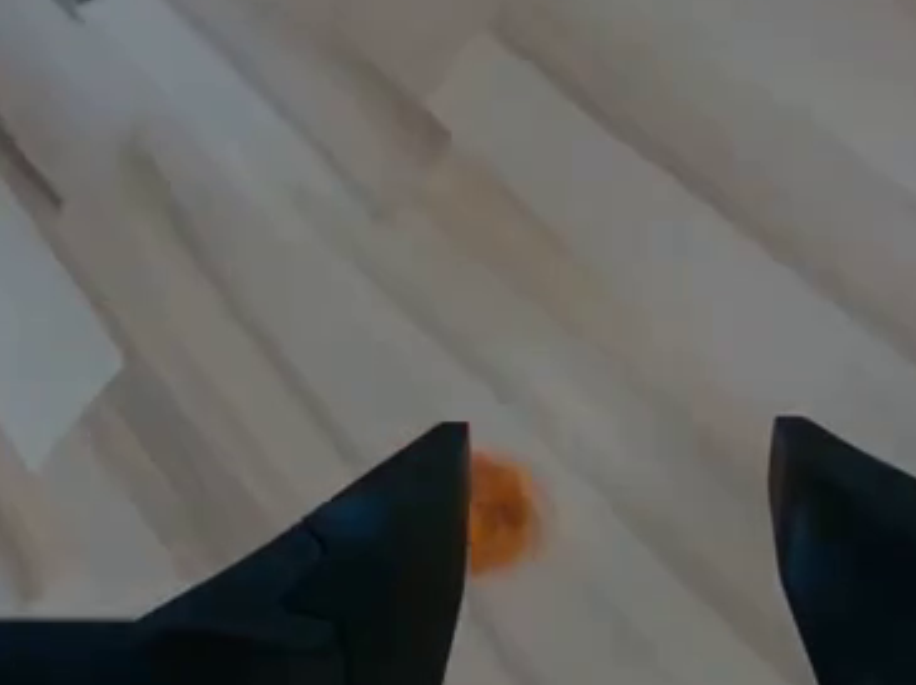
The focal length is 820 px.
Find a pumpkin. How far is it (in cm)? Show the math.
Position in the image: (498, 505)
Edges: (506, 457), (506, 568)
Apparent size = 568 - 457 = 111 px
Actual size: about 2.2 cm
Distance = focal length * actual size / apparent size = 820 * 2.2 / 111 = 16.3 cm
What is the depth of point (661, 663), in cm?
15.5
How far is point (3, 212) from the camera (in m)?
0.24
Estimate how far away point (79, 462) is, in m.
0.21
